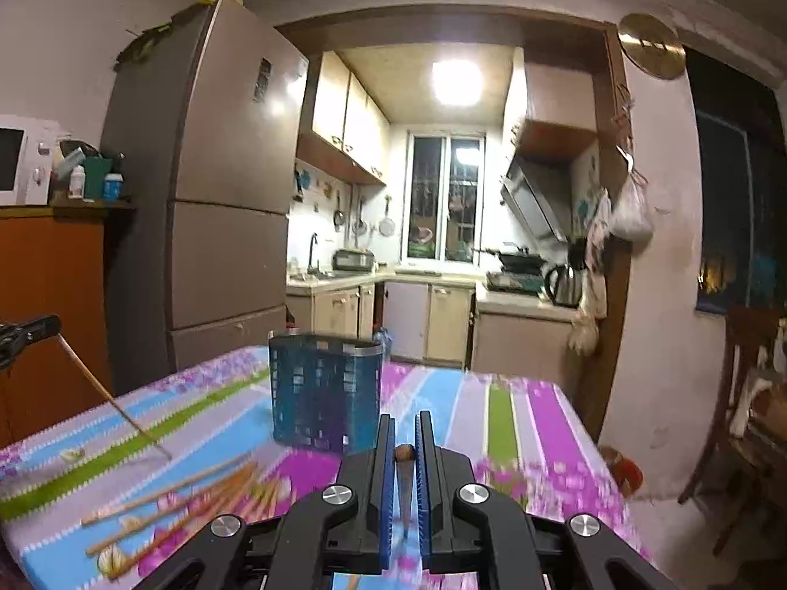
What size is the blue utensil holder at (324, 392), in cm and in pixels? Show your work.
True span ~ 15.4 cm
Opposite edges: (319, 451), (326, 334)
Apparent span = sqrt((326 - 319)**2 + (451 - 334)**2) = 117 px
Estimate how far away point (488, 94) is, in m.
2.382
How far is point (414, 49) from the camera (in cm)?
181.0
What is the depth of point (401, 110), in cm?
291.1
